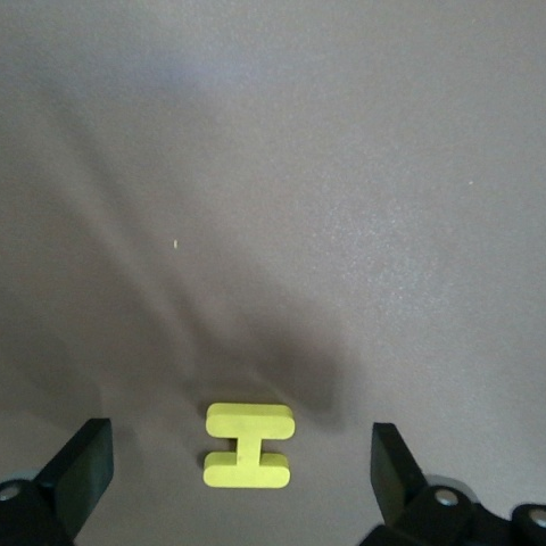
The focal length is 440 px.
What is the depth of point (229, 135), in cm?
14.1
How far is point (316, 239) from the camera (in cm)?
15.1
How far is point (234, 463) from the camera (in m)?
0.158
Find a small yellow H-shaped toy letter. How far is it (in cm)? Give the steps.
Pixel: (253, 423)
Endpoints: (248, 487), (250, 404)
Span in the image = sqrt((250 - 248)^2 + (487 - 404)^2) = 83 px
True span ≈ 3.0 cm
Distance = focal length * true span / span in the image = 440 * 3.0 / 83 = 15.9 cm
